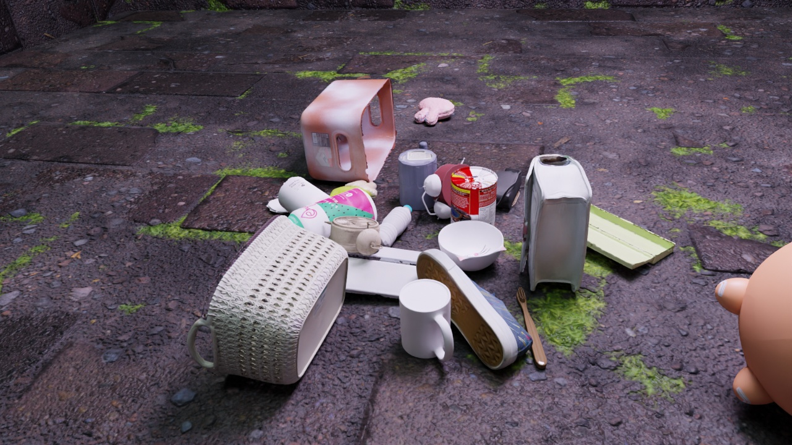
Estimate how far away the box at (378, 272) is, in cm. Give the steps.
Edges: (347, 272), (416, 272)
Actual size ≈ 11.8 cm
Size in the image = 416 - 347 = 69 px
Focal length ≈ 570 px
Distance = focal length · actual size / size in the image = 570 · 11.8 / 69 = 97.5 cm
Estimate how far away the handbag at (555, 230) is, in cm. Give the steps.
Edges: (560, 154), (552, 282)
Actual size ≈ 21.2 cm
Size in the image = √((560 - 552)² + (282 - 154)²) = 128 px
Distance = focal length · actual size / size in the image = 570 · 21.2 / 128 = 94.4 cm
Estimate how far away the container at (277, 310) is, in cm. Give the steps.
Edges: (309, 231), (224, 374)
Actual size ≈ 24.3 cm
Size in the image = √((309 - 224)² + (374 - 231)²) = 166 px
Distance = focal length · actual size / size in the image = 570 · 24.3 / 166 = 83.4 cm
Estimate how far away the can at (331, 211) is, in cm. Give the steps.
Edges: (295, 224), (371, 196)
Actual size ≈ 15.2 cm
Size in the image = √((371 - 295)² + (224 - 196)²) = 81 px
Distance = focal length · actual size / size in the image = 570 · 15.2 / 81 = 107.0 cm
